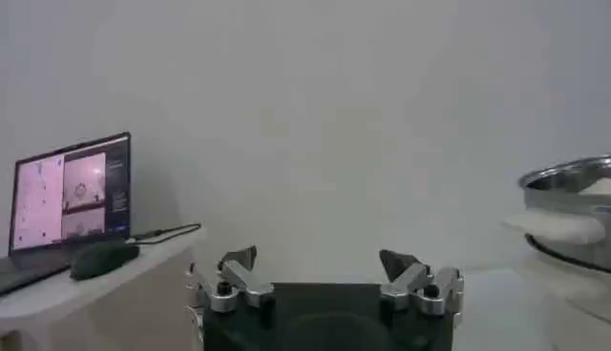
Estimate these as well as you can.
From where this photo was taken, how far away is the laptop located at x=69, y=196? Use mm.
About 754 mm
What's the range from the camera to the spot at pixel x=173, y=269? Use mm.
About 836 mm
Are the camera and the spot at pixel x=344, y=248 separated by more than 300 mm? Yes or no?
Yes
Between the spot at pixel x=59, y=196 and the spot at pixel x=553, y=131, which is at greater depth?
The spot at pixel x=59, y=196
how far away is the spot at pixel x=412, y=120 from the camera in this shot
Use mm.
About 676 mm
